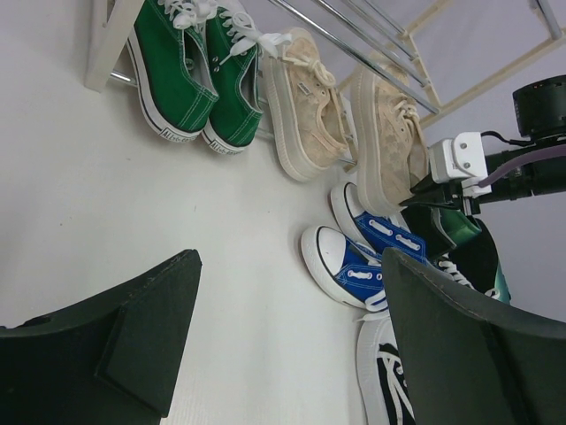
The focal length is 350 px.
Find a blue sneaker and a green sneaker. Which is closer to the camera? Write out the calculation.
Blue sneaker: at (345, 267), depth: about 46.5 cm
Green sneaker: at (165, 40), depth: about 35.4 cm
Depths: 35.4 < 46.5
Closer: green sneaker
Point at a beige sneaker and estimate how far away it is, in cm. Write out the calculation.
Position in the image: (305, 104)
Edges: (270, 110), (339, 97)
Size in the image = sqrt((339 - 270)^2 + (110 - 97)^2) = 70 px
Real size: about 10.0 cm
Distance from the camera = focal length * real size / size in the image = 350 * 10.0 / 70 = 50.0 cm
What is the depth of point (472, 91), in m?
0.50
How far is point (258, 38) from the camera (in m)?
0.40
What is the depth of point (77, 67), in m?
0.36
